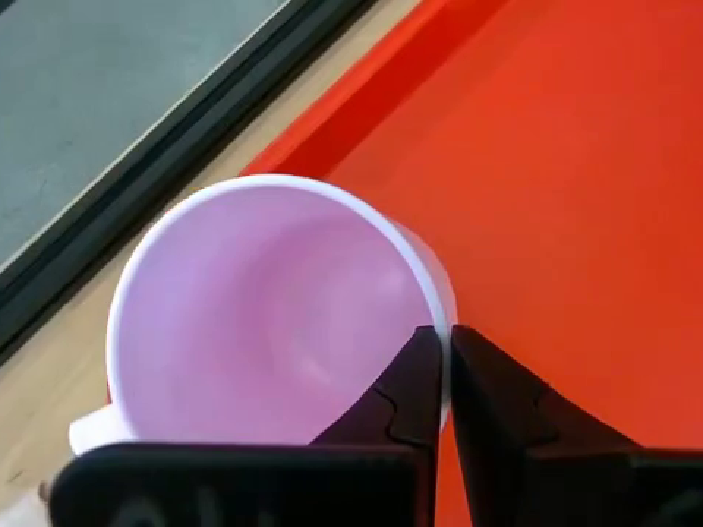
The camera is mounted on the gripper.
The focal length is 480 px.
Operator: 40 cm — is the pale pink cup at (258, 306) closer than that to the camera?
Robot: Yes.
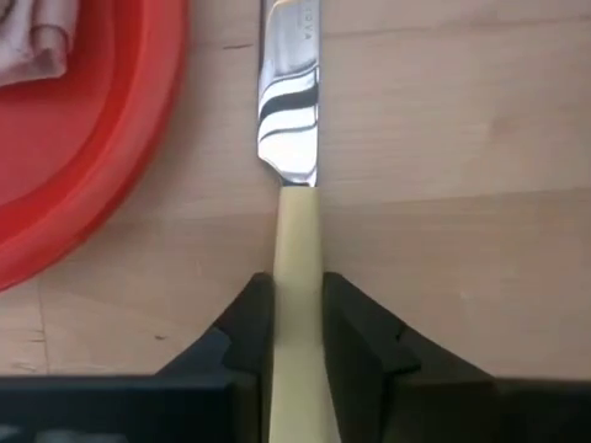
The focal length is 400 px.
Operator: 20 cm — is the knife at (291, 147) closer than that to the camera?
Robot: Yes.
